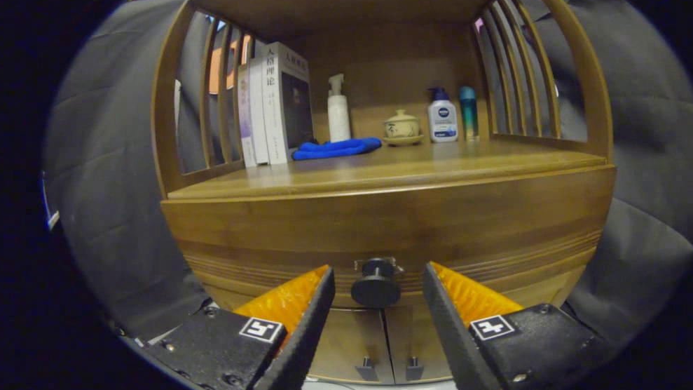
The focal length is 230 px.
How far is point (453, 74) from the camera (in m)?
0.457
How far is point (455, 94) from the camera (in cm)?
46.8
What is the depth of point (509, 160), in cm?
18.8
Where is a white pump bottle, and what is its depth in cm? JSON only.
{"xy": [338, 111], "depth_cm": 44.9}
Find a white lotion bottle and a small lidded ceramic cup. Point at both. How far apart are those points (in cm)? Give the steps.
White lotion bottle: at (443, 116), depth ≈ 45.0 cm
Small lidded ceramic cup: at (402, 128), depth ≈ 42.3 cm
Difference across the image ≈ 10.1 cm
Depth difference = 45.0 - 42.3 = 2.7 cm
Total distance = √(difference across the image² + depth difference²) = √(10.1² + 2.7²) = 10.5 cm
